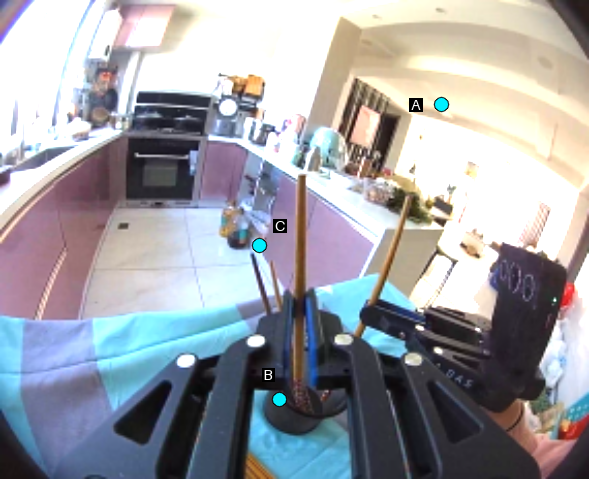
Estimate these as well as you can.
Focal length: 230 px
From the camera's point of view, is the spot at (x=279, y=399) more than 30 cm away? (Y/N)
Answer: N
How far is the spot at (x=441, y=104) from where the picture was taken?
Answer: 278.0 cm
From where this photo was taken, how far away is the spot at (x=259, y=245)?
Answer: 173.7 cm
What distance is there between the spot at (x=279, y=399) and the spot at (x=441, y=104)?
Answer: 435.0 cm
